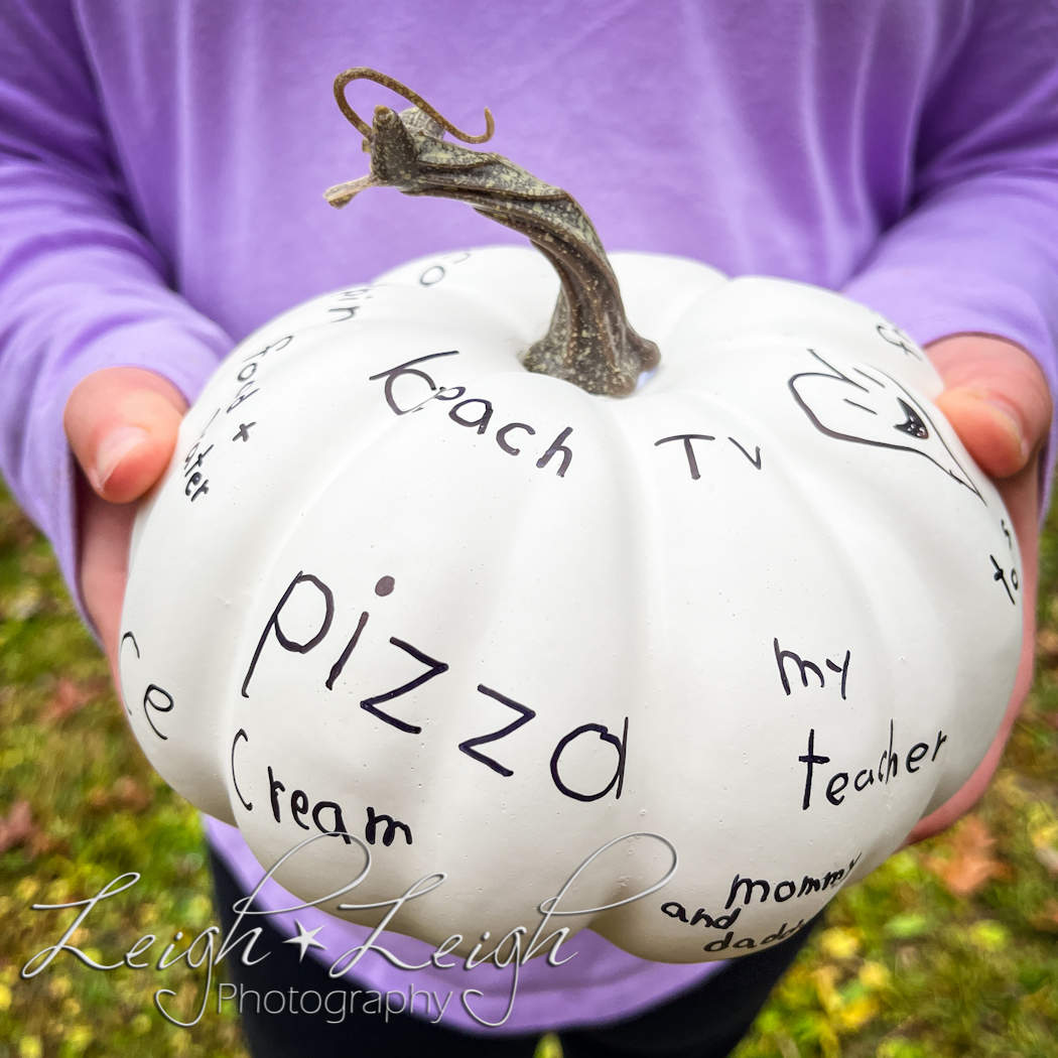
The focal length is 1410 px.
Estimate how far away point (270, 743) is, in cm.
29.6
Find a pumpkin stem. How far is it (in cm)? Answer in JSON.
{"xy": [522, 210], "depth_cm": 30.1}
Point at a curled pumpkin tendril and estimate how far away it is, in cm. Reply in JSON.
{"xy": [408, 97], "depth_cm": 27.9}
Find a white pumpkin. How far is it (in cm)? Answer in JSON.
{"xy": [571, 604], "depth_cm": 28.8}
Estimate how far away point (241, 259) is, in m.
0.388
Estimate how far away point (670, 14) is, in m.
0.372
